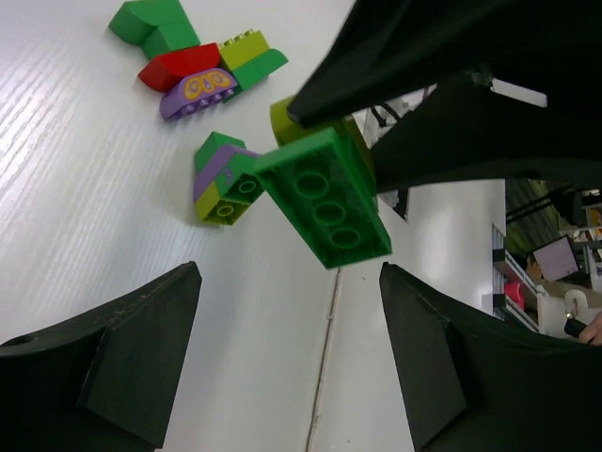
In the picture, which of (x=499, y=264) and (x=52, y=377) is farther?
(x=499, y=264)

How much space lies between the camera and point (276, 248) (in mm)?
363

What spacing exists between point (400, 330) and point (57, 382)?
95 millimetres

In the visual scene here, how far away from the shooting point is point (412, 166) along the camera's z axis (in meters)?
0.168

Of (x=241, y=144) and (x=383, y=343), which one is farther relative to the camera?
(x=383, y=343)

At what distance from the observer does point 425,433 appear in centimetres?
9.8

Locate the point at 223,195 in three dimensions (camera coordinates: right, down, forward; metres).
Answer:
(-0.060, -0.023, 0.275)

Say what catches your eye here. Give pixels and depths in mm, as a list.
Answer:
- flat green plate (324, 199): 139 mm

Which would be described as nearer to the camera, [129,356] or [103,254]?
[129,356]

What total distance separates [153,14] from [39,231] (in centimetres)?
17.3

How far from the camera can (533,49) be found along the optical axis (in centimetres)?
10.5

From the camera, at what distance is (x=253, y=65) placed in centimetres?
33.5

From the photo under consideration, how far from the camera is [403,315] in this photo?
119mm

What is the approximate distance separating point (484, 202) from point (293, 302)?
0.661 metres

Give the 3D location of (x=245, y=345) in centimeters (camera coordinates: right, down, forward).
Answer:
(-5.2, 10.3, 31.9)

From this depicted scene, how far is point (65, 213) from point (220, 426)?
196mm

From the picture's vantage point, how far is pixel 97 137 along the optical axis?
0.840 feet

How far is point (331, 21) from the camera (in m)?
0.501
